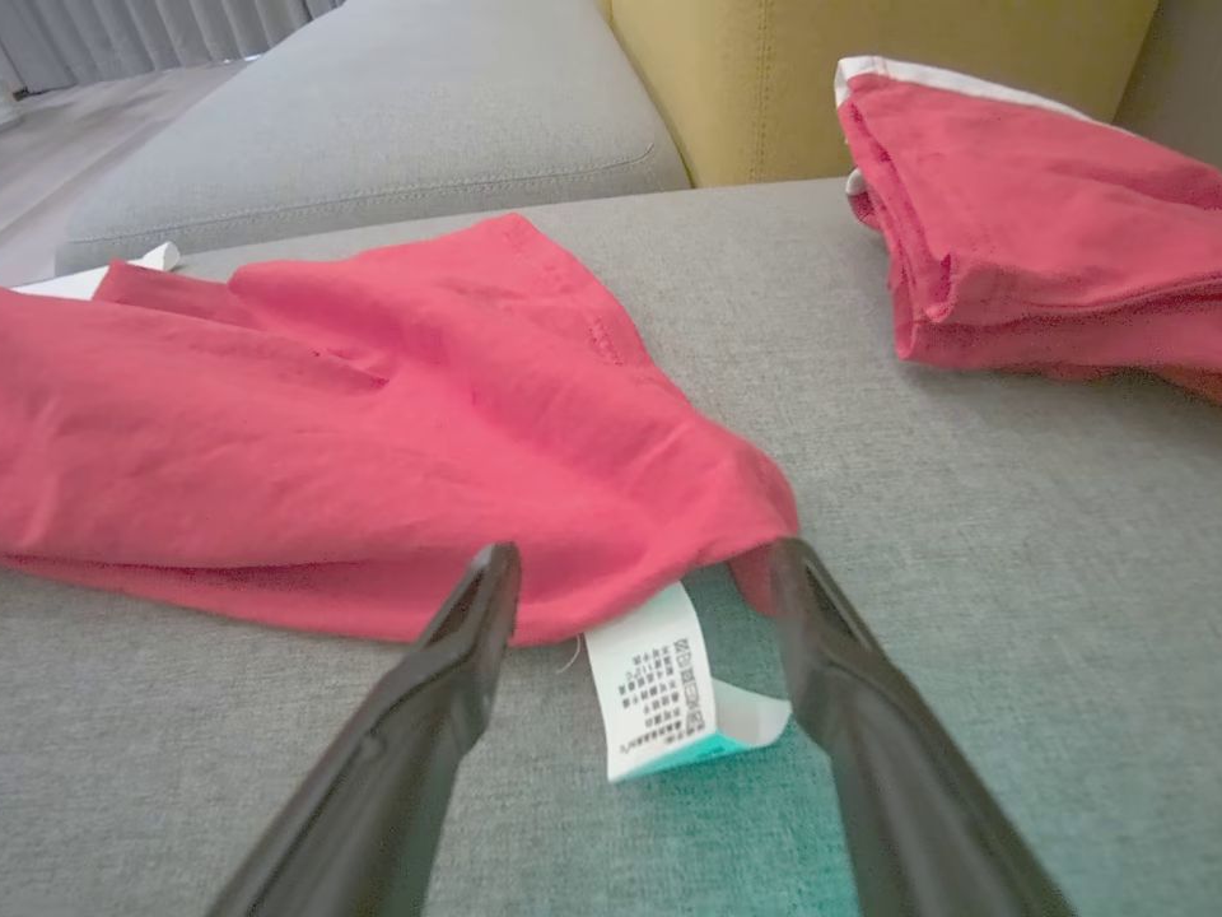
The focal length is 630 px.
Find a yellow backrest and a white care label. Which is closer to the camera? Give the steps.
Yellow backrest: pixel (732, 59), depth ≈ 44.5 cm
White care label: pixel (681, 717), depth ≈ 11.5 cm
Depths: 11.5 < 44.5
Answer: white care label
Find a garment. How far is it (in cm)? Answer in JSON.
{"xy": [252, 447], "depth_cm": 14.9}
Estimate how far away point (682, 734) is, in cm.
11.2
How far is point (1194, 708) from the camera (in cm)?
12.7
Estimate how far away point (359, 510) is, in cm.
14.2
